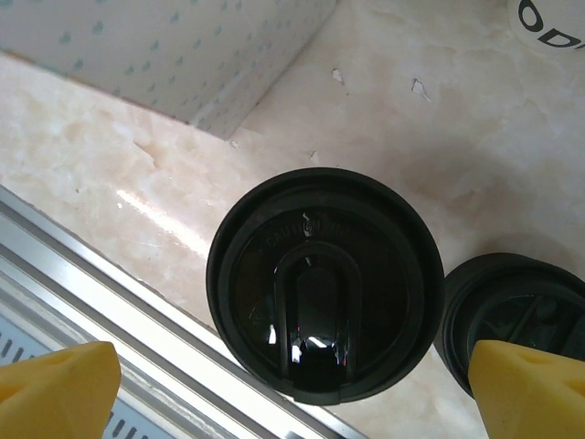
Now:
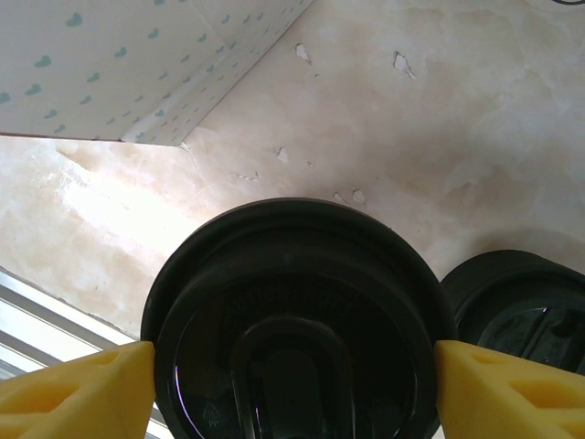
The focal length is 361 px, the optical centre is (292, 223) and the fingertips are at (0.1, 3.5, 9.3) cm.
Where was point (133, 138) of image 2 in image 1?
[196, 122]
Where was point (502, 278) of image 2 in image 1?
[497, 269]
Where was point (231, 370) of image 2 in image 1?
[274, 282]
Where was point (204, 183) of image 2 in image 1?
[248, 176]
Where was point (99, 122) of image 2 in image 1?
[177, 101]
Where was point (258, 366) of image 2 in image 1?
[293, 279]
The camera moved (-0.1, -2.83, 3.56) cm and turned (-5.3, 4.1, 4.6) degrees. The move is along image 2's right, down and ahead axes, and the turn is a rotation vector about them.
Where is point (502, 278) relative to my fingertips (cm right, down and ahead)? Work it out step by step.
In image 1: (497, 269)
Lens distortion: small
Corrected for the turn = (497, 269) rotated by (5.3, -4.1, -4.6) degrees = (465, 219)
Shift in y = 219 − 278 = -59 px
Pixels from centre = 219 − 223 = -4 px
Depth = (focal length × move down − pixels from centre × move ahead) / shift = (361 × (-2.83) − (-4) × 3.56) / (-59) = (-1021.63 − (-14.24)) / (-59) = -1007.39 / (-59) = 17.1 cm
Right of the camera = (x − centre x) × depth / focal length = (502 − 292) × 17.1 / 361 = 9.9 cm
Down from the camera = (y − centre y) × depth / focal length = (278 − 223) × 17.1 / 361 = 2.6 cm
From the fingertips = (right, down, depth) − fingertips = (9.9, 2.6, 17.1) − (0.1, 3.5, 9.3) = (9.8, -0.9, 7.8) cm
Is that point where the fingertips would close? no
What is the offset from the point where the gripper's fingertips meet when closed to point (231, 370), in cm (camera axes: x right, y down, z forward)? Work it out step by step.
In image 1: (274, 282)
Lens distortion: small
Corrected for the turn = (274, 282) rotated by (5.3, -4.1, -4.6) degrees = (252, 251)
Shift in y = 251 − 370 = -119 px
Pixels from centre = 251 − 223 = 28 px
Depth = (focal length × move down − pixels from centre × move ahead) / shift = (361 × (-2.83) − 28 × 3.56) / (-119) = (-1021.63 − 99.68) / (-119) = -1121.31 / (-119) = 9.4 cm
Right of the camera = (x − centre x) × depth / focal length = (231 − 292) × 9.4 / 361 = -1.6 cm
Down from the camera = (y − centre y) × depth / focal length = (370 − 223) × 9.4 / 361 = 3.8 cm
From the fingertips = (right, down, depth) − fingertips = (-1.6, 3.8, 9.4) − (0.1, 3.5, 9.3) = (-1.7, 0.3, 0.1) cm
Is that point where the fingertips would close? yes
